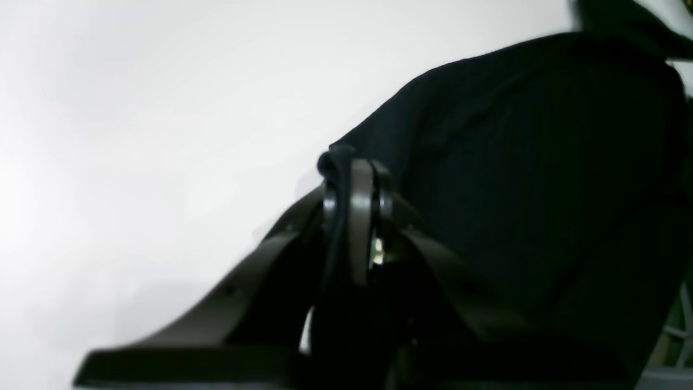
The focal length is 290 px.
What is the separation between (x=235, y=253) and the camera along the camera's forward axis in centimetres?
21.4

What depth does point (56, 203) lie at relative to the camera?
188 mm

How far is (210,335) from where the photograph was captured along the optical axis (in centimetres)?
5.2

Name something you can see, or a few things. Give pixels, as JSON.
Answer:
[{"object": "black cloth", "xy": [541, 163]}]

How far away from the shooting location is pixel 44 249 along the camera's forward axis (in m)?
0.181

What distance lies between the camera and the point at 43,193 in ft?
0.613

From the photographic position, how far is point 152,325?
0.188 metres

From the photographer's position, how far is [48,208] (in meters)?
0.186

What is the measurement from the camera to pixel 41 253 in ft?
0.592
